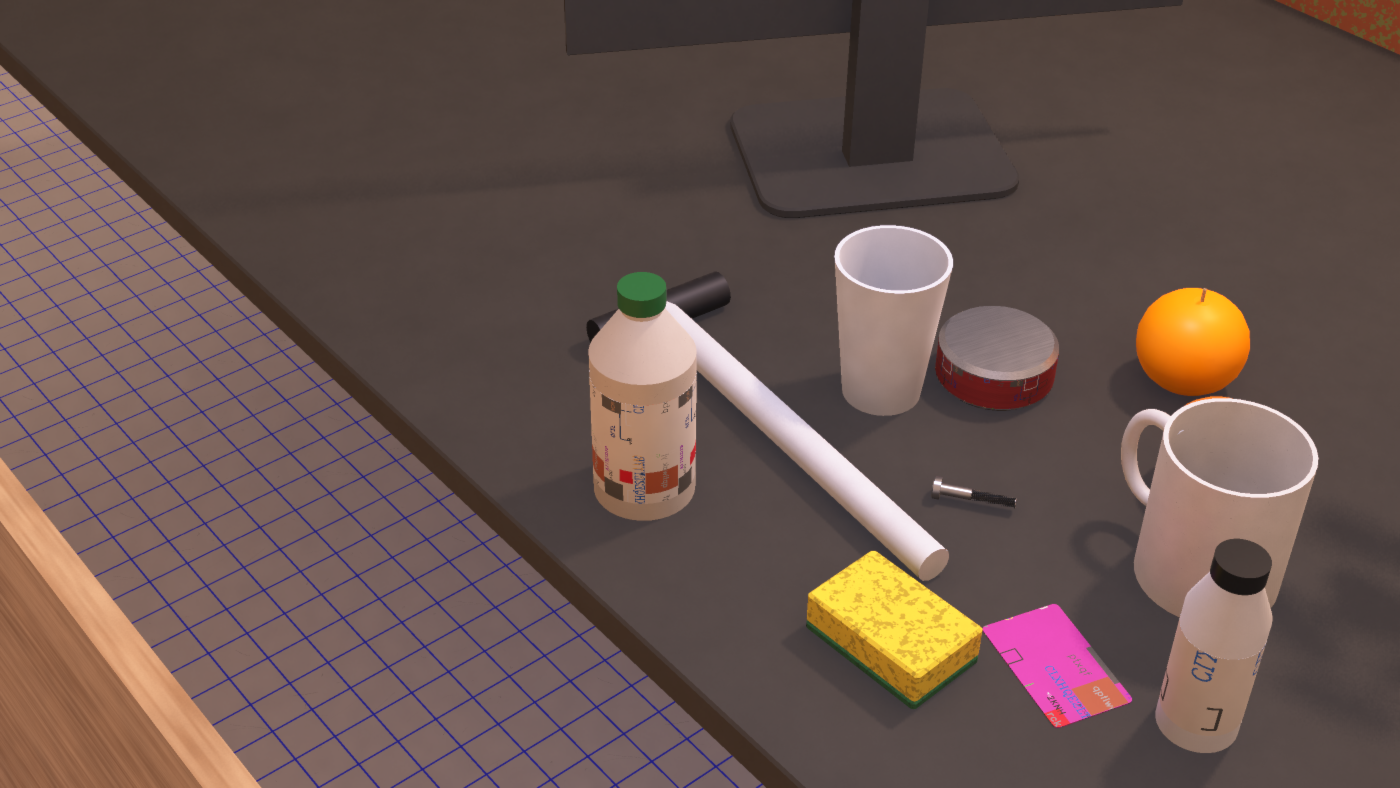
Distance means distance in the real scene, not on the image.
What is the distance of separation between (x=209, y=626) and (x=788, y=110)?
2.854ft

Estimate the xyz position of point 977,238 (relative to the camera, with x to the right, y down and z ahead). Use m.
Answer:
(0.221, -0.124, 1.412)

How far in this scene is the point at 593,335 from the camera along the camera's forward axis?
4.228 feet

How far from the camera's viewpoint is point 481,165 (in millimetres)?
1489

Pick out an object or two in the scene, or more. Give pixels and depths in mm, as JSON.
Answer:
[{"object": "mug", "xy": [1207, 511], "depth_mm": 1037}, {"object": "bolt", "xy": [968, 493], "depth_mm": 1165}]

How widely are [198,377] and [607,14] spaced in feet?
3.522

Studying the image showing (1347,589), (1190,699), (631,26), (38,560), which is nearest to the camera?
(38,560)

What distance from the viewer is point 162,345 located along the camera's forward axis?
229.6 centimetres

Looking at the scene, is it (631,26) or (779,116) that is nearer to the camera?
(631,26)

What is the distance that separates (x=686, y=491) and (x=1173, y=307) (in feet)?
1.201

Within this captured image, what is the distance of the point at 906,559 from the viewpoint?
111.1cm

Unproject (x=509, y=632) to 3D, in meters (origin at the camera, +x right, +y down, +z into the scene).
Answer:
(-0.206, 0.258, 1.913)

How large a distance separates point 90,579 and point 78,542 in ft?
3.954

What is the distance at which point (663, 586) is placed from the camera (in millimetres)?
1111

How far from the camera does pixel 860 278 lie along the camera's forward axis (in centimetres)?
123.4

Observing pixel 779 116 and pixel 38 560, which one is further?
pixel 779 116

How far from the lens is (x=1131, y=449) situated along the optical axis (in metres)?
1.132

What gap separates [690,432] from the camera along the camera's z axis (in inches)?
44.62
